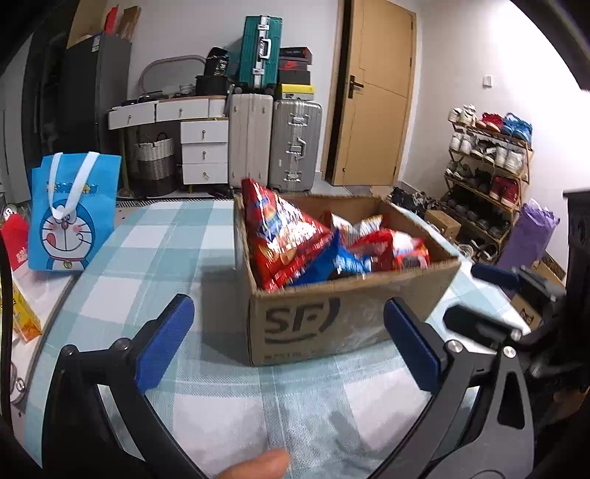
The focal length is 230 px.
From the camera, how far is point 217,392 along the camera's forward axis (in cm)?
17.9

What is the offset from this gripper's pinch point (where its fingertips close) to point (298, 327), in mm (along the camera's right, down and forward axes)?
(9, 48, 51)

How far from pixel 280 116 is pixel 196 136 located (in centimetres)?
69.3

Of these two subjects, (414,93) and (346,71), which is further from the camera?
(414,93)

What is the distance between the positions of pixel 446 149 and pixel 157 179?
9.861 ft

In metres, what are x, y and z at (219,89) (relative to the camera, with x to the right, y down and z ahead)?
(-0.554, -1.136, 1.511)

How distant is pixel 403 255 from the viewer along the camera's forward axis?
221mm

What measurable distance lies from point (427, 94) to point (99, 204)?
3.30m

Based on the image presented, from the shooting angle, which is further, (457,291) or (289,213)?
(457,291)

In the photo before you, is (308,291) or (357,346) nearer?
(308,291)

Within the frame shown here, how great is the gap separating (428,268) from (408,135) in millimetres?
3131

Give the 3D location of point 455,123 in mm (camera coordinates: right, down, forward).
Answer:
(1492, -950, 1436)

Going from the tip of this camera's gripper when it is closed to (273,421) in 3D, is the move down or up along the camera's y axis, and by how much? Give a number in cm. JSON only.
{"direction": "down", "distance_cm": 14.8}

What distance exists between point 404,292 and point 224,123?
1767 millimetres

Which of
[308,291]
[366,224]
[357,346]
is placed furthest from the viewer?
[366,224]

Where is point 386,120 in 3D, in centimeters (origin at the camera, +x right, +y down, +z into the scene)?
(118.8, -133.4, 233.1)

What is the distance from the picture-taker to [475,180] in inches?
53.89

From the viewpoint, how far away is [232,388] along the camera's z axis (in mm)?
187

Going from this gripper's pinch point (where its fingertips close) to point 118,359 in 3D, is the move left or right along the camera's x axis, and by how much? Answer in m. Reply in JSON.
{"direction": "left", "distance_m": 0.060}

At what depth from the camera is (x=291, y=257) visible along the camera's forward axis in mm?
217

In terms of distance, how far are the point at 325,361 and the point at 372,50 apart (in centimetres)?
283.8

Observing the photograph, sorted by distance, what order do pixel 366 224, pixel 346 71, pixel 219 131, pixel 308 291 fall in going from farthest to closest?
pixel 346 71
pixel 219 131
pixel 366 224
pixel 308 291

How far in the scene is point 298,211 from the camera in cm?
24.2

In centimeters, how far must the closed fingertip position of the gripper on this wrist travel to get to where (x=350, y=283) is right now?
6.3

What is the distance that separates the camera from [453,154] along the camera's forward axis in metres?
1.69

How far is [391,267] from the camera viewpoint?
0.721 feet

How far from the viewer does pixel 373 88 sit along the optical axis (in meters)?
2.05
